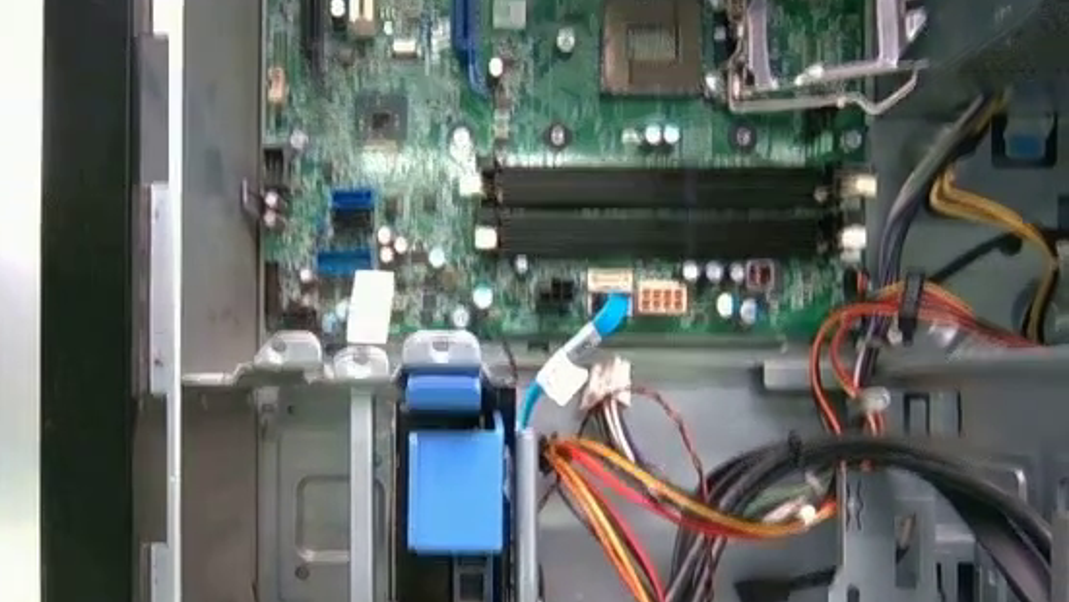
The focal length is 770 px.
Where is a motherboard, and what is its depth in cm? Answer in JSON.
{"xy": [507, 131], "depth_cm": 31.1}
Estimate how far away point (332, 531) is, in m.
0.327
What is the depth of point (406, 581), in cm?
17.5
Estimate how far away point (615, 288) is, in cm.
30.3
